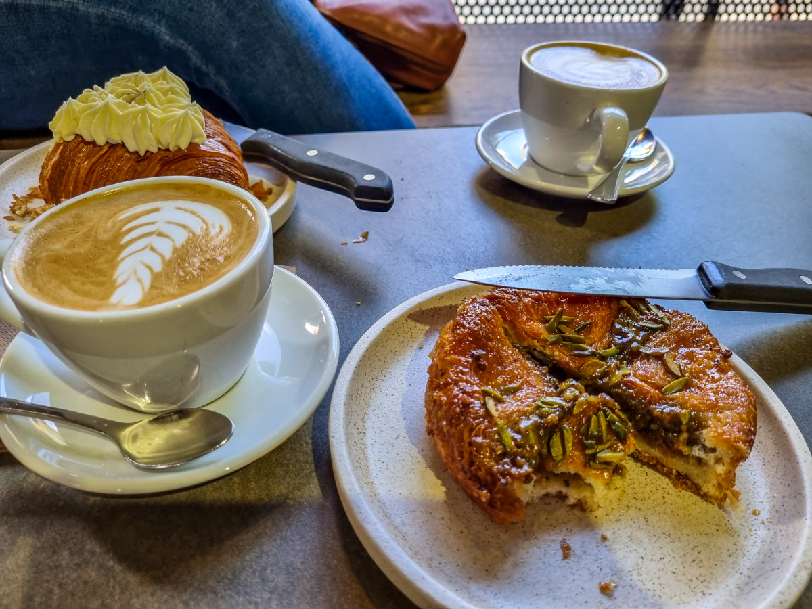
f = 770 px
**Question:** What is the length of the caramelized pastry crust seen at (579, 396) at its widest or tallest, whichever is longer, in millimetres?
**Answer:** 134 millimetres, roughly.

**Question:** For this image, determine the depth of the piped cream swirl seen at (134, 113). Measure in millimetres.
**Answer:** 433 millimetres, roughly.

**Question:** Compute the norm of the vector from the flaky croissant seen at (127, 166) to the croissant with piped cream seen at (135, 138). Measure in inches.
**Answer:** Roughly 0.6 inches in a straight line.

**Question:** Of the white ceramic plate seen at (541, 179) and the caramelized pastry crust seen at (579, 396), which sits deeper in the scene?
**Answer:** That's the white ceramic plate.

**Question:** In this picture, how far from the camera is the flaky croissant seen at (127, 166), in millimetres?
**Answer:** 433 millimetres or so.

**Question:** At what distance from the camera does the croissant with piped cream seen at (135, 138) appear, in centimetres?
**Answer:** I'd estimate 43.2 centimetres.

